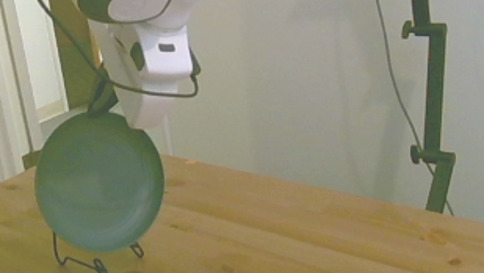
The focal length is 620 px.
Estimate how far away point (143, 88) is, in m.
0.708
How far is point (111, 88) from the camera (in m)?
0.803
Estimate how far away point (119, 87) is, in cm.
77.0
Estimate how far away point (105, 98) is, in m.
0.818
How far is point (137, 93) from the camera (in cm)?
73.4
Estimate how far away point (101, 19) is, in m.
0.623
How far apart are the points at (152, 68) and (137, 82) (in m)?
0.055
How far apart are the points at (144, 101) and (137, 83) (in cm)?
3.6
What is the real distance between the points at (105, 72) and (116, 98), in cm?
3.7
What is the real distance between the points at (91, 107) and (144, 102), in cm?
16.5
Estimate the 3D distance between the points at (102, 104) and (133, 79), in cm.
10.4
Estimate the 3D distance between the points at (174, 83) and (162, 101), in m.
0.025
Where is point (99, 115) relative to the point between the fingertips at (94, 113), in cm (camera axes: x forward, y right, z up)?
-1.0, 0.8, -0.1
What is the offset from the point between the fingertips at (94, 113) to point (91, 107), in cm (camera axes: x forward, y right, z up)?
-1.5, -0.2, 1.0
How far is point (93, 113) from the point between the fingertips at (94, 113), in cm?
2.0
